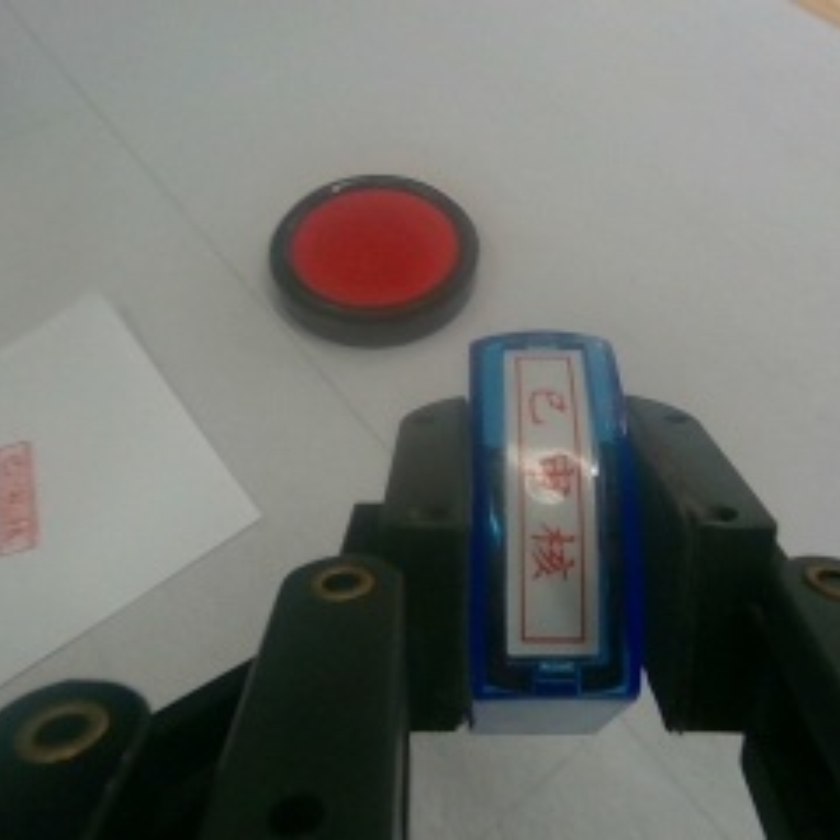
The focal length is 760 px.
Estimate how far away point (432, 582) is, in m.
0.077
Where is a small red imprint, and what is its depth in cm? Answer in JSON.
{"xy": [15, 488], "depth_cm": 21.3}
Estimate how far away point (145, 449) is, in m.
0.222
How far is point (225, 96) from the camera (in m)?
0.315
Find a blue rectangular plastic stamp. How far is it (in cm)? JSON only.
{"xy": [554, 565], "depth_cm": 8.8}
